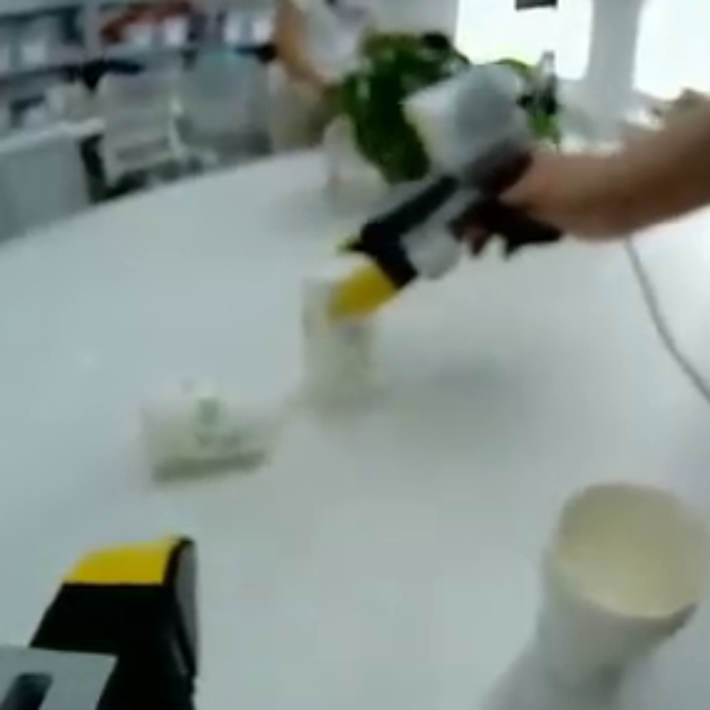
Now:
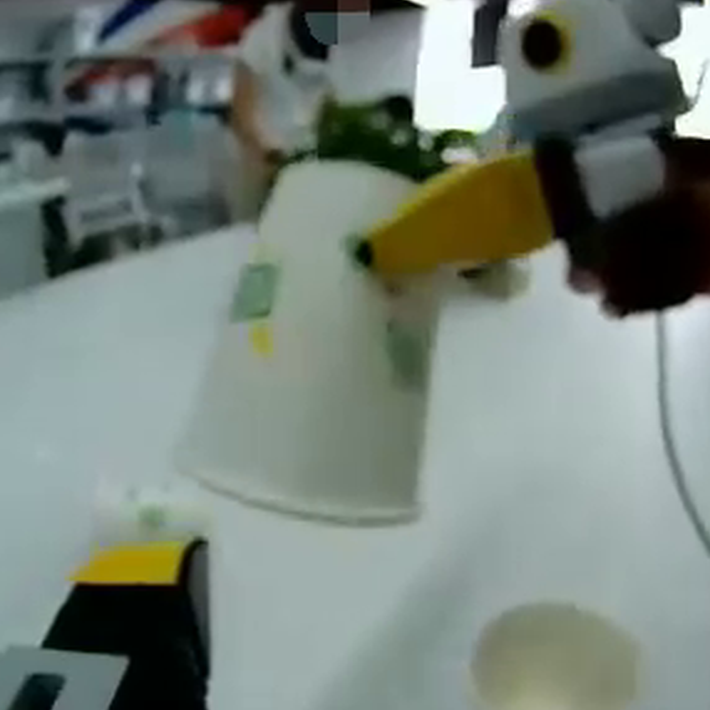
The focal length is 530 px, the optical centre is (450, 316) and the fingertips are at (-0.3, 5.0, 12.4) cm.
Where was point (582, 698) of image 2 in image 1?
[656, 577]
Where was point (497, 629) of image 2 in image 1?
[575, 505]
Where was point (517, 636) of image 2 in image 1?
[593, 513]
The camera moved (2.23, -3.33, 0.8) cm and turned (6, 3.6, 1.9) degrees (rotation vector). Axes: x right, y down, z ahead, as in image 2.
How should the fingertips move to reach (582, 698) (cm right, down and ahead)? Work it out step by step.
Match in image 1: (656, 577)
Lens distortion: too large to triangulate
Estimated depth ≈ 17.0 cm
Right of the camera ≈ 5.3 cm
Down from the camera ≈ 15.6 cm
Offset = (right, down, depth) - fingertips = (5.3, 15.6, 17.0) - (-0.3, 5.0, 12.4) = (5.6, 10.6, 4.6) cm
Between the fingers? no
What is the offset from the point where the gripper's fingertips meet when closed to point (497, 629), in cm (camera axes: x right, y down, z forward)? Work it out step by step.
Match in image 1: (575, 505)
Lens distortion: too large to triangulate
Estimated depth ≈ 20.0 cm
Right of the camera ≈ 2.0 cm
Down from the camera ≈ 13.5 cm
Offset = (right, down, depth) - fingertips = (2.0, 13.5, 20.0) - (-0.3, 5.0, 12.4) = (2.3, 8.5, 7.6) cm
Between the fingers? no
